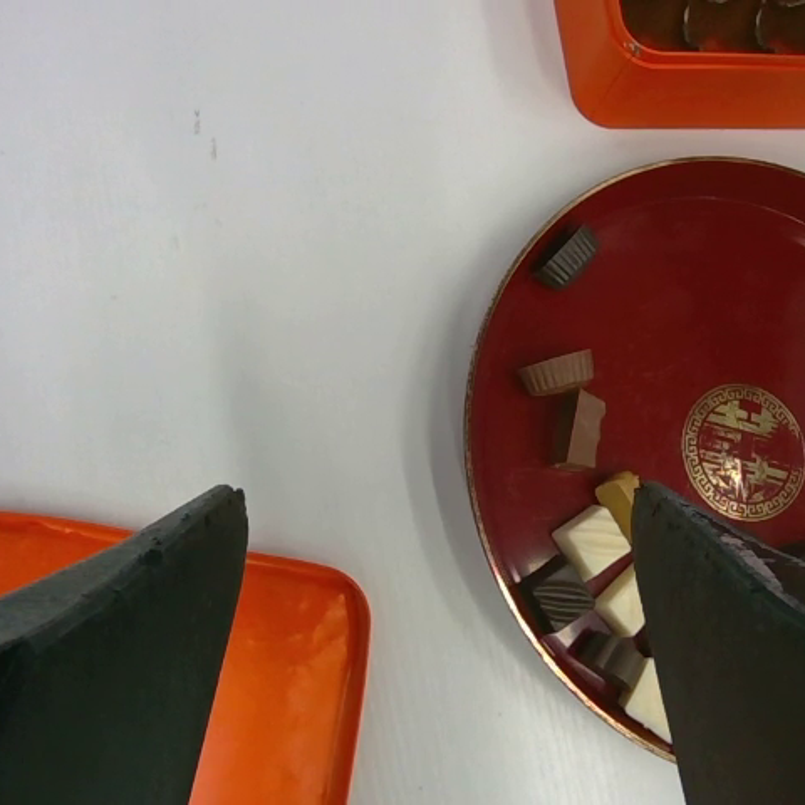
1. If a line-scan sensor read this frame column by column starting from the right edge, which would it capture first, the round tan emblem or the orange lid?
the round tan emblem
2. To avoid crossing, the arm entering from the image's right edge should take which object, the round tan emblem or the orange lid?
the round tan emblem
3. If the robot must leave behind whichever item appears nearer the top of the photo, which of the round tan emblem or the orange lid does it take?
the orange lid
